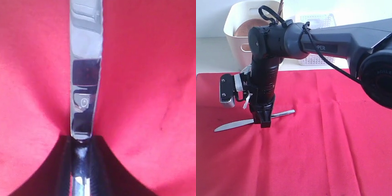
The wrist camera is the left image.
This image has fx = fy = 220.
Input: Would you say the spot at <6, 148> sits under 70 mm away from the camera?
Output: No
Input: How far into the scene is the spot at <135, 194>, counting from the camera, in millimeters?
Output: 70 mm
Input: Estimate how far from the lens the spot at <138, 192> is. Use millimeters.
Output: 72 mm
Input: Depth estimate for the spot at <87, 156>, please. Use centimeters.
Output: 9.4 cm
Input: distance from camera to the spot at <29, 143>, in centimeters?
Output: 11.6 cm
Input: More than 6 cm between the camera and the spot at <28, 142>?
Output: Yes
